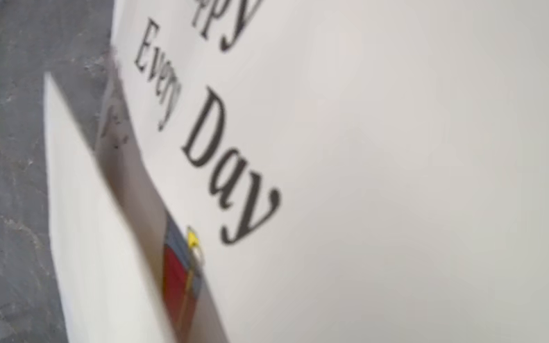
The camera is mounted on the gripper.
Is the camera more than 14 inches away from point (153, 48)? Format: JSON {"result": false}
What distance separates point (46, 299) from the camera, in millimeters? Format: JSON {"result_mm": 256}
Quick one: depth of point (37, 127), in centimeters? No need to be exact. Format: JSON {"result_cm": 24}
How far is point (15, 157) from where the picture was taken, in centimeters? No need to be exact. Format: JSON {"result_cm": 27}
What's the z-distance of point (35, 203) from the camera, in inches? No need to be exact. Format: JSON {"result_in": 10}
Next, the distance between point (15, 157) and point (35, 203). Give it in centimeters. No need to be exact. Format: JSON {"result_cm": 3}
